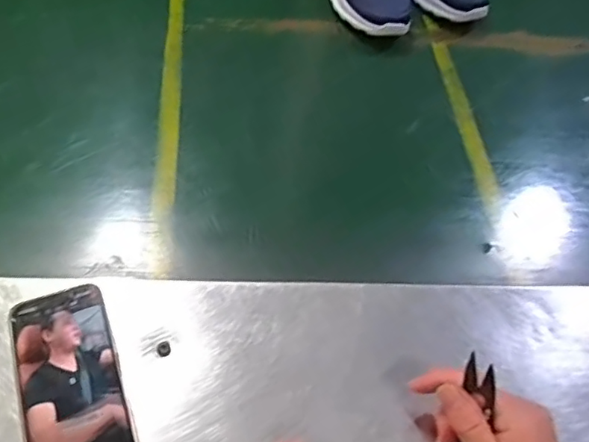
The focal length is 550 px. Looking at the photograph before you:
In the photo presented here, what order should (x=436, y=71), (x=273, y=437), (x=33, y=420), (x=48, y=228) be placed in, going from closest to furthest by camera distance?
(x=33, y=420), (x=273, y=437), (x=48, y=228), (x=436, y=71)

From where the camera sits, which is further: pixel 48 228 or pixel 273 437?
pixel 48 228

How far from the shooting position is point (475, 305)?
0.506 metres

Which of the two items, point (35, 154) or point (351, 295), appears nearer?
point (351, 295)

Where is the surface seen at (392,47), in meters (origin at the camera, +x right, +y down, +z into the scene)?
(0.123, -0.225, 0.705)

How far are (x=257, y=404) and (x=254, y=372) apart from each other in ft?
0.078

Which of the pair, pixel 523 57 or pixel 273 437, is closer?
pixel 273 437

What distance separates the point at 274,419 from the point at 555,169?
41.5 cm

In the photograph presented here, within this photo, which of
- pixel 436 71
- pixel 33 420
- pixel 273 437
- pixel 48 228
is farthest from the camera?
pixel 436 71

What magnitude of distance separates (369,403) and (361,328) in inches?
2.28

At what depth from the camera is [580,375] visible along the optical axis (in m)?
0.489

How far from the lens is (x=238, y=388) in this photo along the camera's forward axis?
0.461 metres

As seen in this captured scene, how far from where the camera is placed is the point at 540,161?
0.646m

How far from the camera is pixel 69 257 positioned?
49.9 cm

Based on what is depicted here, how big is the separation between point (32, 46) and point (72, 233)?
279mm

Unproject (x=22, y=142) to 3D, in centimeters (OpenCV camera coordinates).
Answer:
(-29.4, -8.3, 55.1)

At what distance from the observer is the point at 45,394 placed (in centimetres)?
40.5

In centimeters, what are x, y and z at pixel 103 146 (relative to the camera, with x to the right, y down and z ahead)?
(-20.8, -8.0, 56.5)

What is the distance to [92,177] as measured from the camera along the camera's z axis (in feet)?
1.783

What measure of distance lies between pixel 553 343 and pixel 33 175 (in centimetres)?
50.5

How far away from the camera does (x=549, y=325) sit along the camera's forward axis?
0.502 meters

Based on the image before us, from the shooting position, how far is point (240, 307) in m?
0.474

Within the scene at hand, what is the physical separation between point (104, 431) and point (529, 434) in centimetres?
28.9
